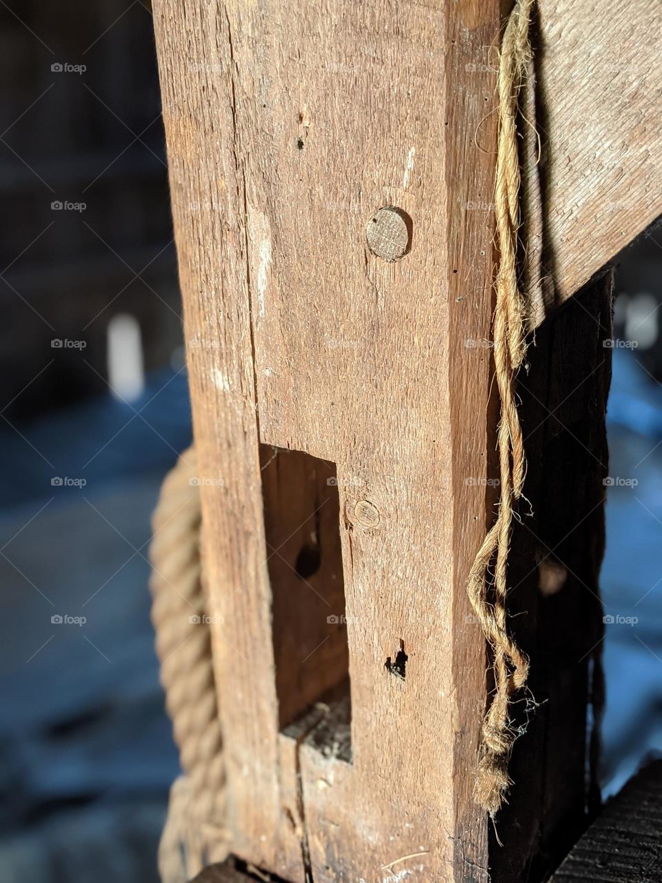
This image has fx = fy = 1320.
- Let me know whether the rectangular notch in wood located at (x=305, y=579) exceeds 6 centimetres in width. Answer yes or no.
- no
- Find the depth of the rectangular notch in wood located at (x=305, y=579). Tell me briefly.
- Approximately 62.5 centimetres.
